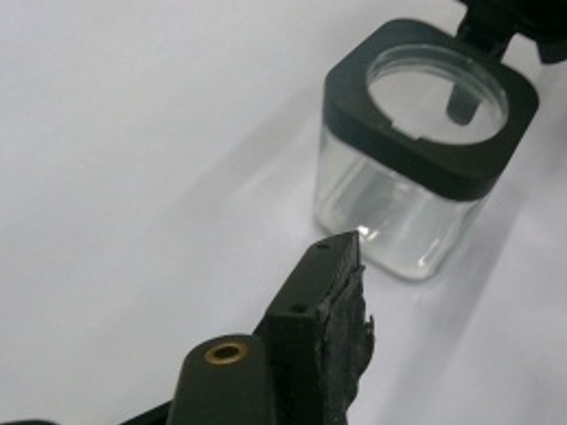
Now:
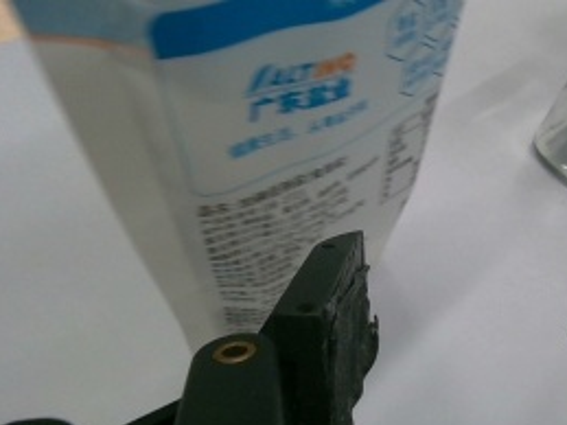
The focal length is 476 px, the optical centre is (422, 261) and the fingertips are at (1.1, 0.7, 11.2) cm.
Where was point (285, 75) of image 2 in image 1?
out of view
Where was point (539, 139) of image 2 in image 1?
[322, 207]
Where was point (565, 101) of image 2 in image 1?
[329, 168]
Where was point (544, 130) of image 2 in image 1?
[323, 196]
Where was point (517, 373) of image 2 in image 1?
out of view
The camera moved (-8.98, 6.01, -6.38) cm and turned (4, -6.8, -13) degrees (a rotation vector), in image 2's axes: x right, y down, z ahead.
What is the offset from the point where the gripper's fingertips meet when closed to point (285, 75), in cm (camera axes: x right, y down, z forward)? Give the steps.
In image 1: out of view, so can't triangulate
Depth ≈ 9.4 cm
Right of the camera = (x - centre x) × depth / focal length = (285 - 422) × 9.4 / 476 = -2.7 cm
Down from the camera = (y - centre y) × depth / focal length = (75 - 261) × 9.4 / 476 = -3.7 cm
Offset = (right, down, depth) - fingertips = (-2.7, -3.7, 9.4) - (1.1, 0.7, 11.2) = (-3.8, -4.4, -1.8) cm
Would the fingertips close on that exact spot? no
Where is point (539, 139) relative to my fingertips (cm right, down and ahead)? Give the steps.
In image 1: (322, 207)
Lens distortion: small
Corrected for the turn = (322, 207) rotated by (-4, 6.8, 13) degrees = (390, 227)
Disparity in x = 390 - 539 = -149 px
Pixels from centre = 390 - 422 = -32 px
Depth = (focal length × move right - pixels from centre × move ahead) / disparity = (476 × (-8.98) - (-32) × (-6.38)) / (-149) = (-4274.48 - 204.16) / (-149) = -4478.64 / (-149) = 30.1 cm
Right of the camera = (x - centre x) × depth / focal length = (539 - 422) × 30.1 / 476 = 7.4 cm
Down from the camera = (y - centre y) × depth / focal length = (139 - 261) × 30.1 / 476 = -7.7 cm
Offset = (right, down, depth) - fingertips = (7.4, -7.7, 30.1) - (1.1, 0.7, 11.2) = (6.3, -8.4, 18.9) cm
Would the fingertips close on that exact spot? no
